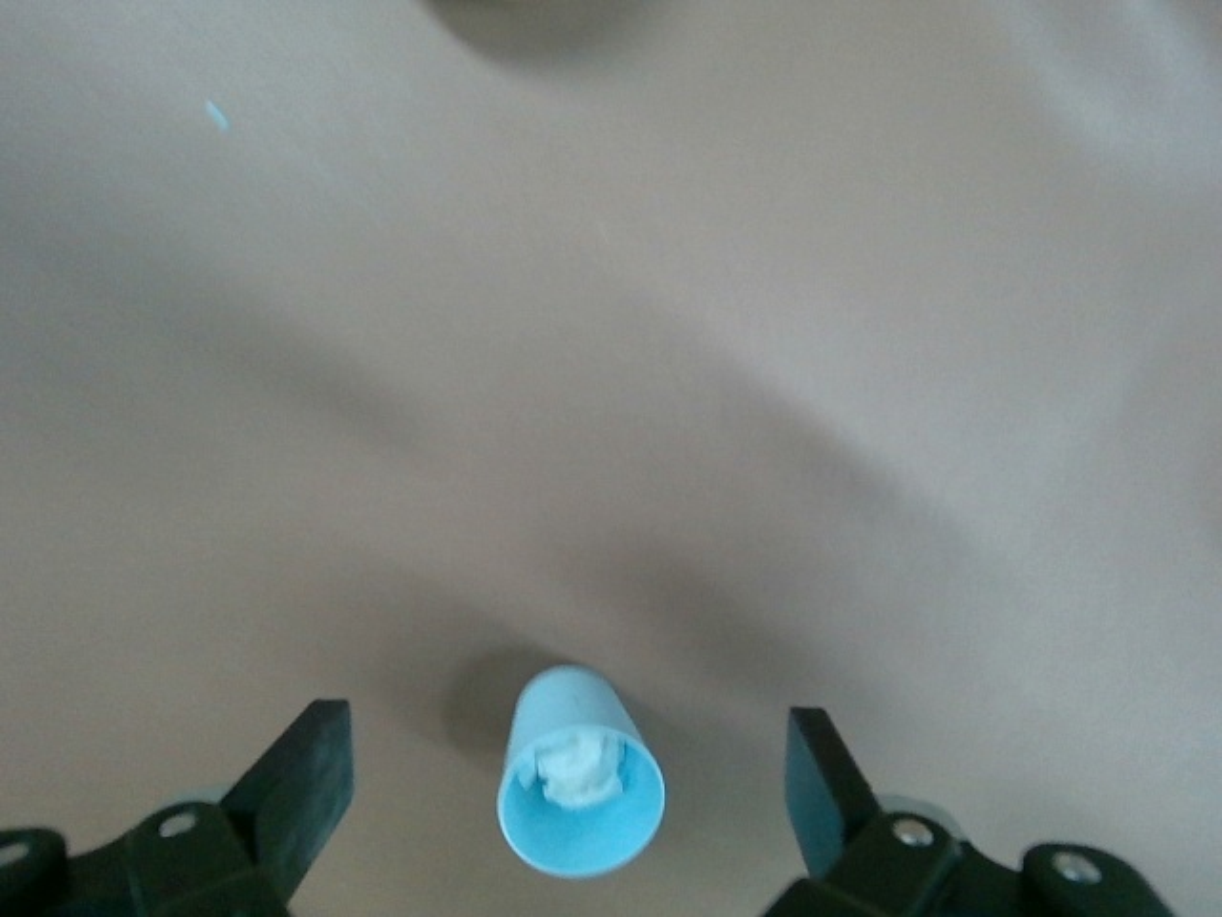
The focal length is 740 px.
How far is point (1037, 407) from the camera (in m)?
0.415
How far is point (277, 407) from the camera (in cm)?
35.9
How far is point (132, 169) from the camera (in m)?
0.330
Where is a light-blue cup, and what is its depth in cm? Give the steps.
Position in the image: (583, 791)
Endpoints: (567, 878), (604, 679)
Size in the image = √((604 - 567)² + (878 - 679)²) = 202 px
Real size ≈ 10.0 cm
Distance = focal length · real size / size in the image = 740 · 10.0 / 202 = 36.6 cm
